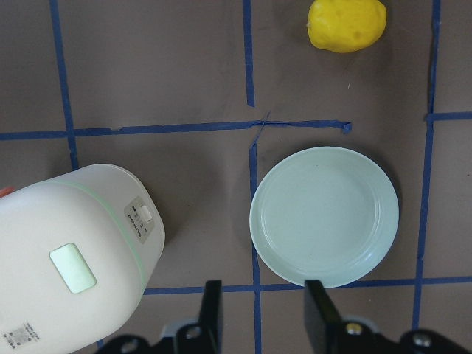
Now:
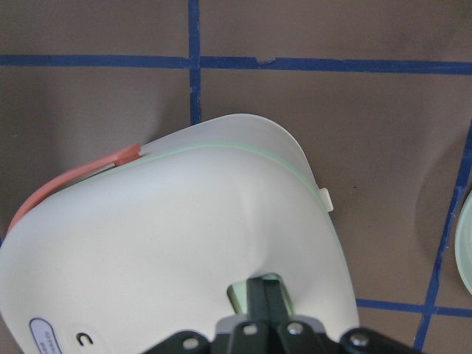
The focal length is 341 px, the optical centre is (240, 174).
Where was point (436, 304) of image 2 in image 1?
[261, 283]
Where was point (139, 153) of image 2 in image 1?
[14, 192]
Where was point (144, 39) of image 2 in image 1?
[35, 121]
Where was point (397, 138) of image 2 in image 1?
[208, 171]
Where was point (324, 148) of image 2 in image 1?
[163, 181]
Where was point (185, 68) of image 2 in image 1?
[64, 137]
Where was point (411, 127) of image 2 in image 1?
[214, 163]
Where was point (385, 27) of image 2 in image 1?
[185, 105]
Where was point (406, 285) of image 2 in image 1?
[238, 271]
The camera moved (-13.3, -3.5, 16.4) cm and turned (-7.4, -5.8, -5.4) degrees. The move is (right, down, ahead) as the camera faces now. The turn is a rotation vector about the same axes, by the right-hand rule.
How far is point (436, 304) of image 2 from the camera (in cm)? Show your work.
Match in image 1: (261, 283)
Lens distortion: small
Without the rotation = (261, 283) rotated by (7.4, 5.8, 5.4) degrees = (287, 240)
Parallax in x = 287 - 436 = -149 px
Pixels from centre = 287 - 240 = 47 px
Depth = (focal length * move right - pixels from centre * move ahead) / parallax = (341 * (-13.3) - 47 * 16.4) / (-149) = (-4535.3 - 770.8) / (-149) = -5306.1 / (-149) = 35.6 cm
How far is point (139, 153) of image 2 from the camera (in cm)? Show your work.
Match in image 1: (14, 192)
Lens distortion: small
Without the rotation = (14, 192) rotated by (7.4, 5.8, 5.4) degrees = (61, 129)
Parallax in x = 61 - 139 = -78 px
Pixels from centre = 61 - 240 = -179 px
Depth = (focal length * move right - pixels from centre * move ahead) / parallax = (341 * (-13.3) - (-179) * 16.4) / (-78) = (-4535.3 - (-2935.6)) / (-78) = -1599.7 / (-78) = 20.5 cm
